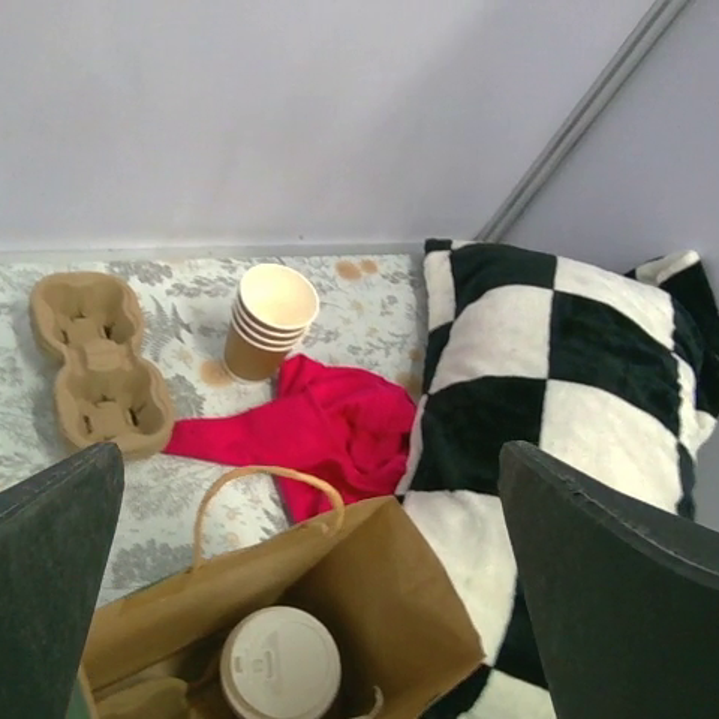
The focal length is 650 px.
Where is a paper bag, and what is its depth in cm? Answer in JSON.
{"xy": [349, 568], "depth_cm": 47.7}
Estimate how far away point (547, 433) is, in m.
0.63
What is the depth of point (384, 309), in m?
0.94
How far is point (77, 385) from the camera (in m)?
0.63
